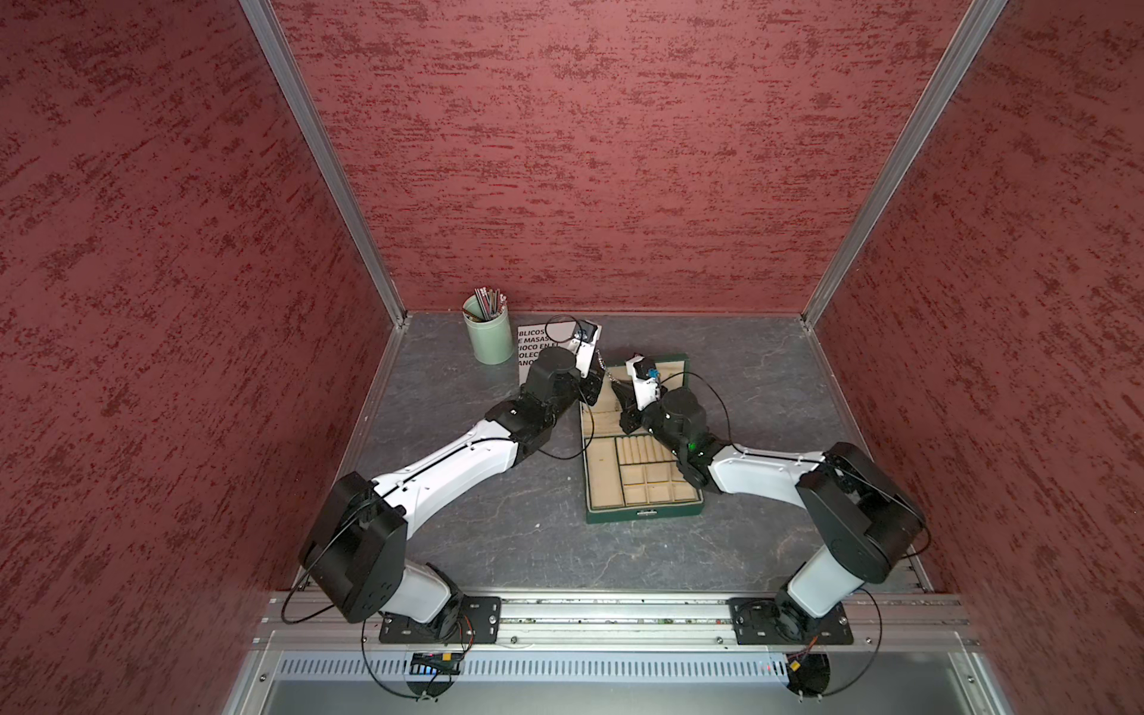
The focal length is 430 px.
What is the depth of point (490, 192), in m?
0.974
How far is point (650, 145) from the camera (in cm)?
89.1
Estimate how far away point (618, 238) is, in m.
1.071
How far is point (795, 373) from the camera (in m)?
1.108
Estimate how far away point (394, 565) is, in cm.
44.4
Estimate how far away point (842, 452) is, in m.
0.510
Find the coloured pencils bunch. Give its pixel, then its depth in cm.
(490, 303), 106.3 cm
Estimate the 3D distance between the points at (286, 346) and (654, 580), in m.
0.815
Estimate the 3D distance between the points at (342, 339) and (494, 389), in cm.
36.2
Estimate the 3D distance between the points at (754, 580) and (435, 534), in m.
0.617
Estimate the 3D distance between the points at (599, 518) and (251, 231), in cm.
80.4
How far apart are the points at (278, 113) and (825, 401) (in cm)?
130.5
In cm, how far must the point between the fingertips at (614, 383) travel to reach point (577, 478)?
22.7
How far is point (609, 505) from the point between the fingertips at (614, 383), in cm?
23.8
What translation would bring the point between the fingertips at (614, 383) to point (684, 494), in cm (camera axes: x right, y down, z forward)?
13.7, 21.7, -2.5
